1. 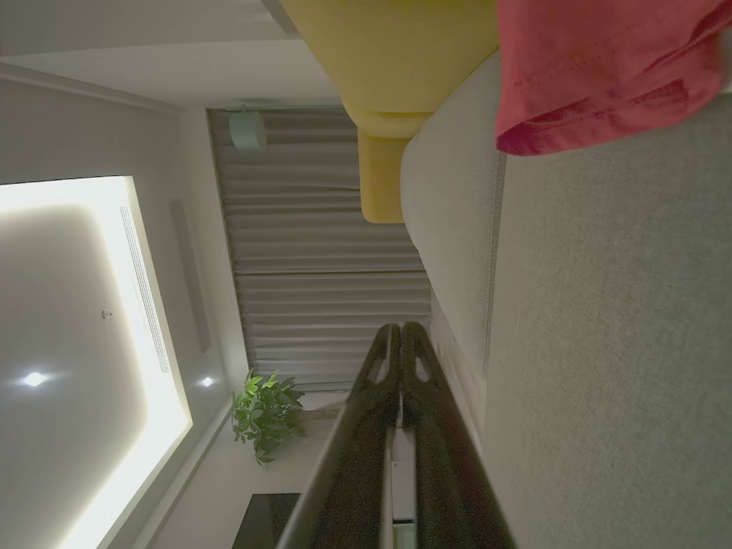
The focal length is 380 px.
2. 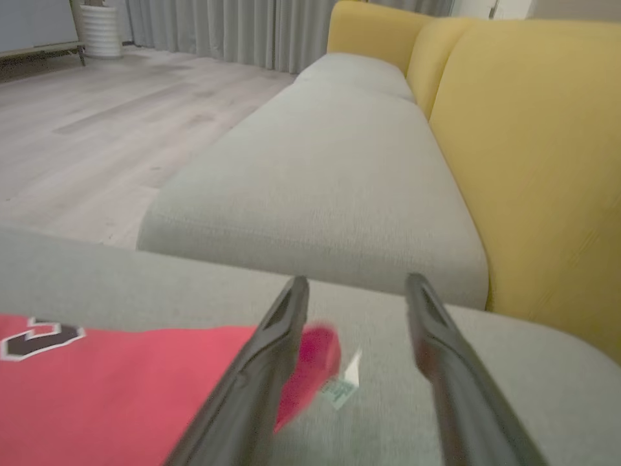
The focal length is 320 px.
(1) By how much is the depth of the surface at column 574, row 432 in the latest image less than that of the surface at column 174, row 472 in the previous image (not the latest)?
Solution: 3.00m
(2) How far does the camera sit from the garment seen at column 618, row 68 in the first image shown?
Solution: 0.13m
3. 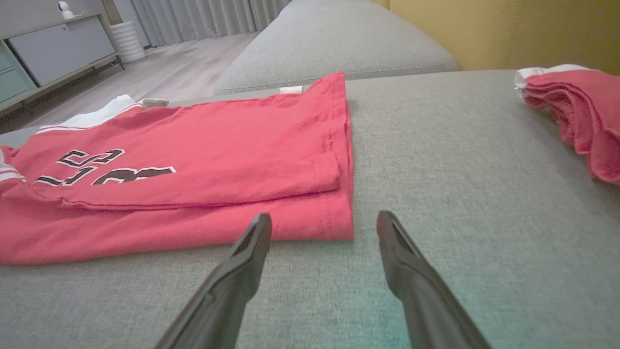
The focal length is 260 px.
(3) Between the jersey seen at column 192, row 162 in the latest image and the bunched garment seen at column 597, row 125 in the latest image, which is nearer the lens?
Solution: the bunched garment
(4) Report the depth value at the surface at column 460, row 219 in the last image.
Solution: 0.16m
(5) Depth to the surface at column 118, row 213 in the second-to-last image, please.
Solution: 1.05m
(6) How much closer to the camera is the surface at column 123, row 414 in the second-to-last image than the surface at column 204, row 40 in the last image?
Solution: 3.16m
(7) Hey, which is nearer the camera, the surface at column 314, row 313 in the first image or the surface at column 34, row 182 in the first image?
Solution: the surface at column 34, row 182 in the first image
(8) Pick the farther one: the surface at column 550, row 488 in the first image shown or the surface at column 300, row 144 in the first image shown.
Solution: the surface at column 300, row 144 in the first image shown
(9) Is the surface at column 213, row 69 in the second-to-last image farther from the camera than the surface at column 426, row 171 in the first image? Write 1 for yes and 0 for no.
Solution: 1
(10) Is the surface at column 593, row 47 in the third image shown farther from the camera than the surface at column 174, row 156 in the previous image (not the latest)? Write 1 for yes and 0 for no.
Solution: 0
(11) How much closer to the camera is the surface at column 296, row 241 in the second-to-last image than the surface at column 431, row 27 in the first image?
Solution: 0.09m
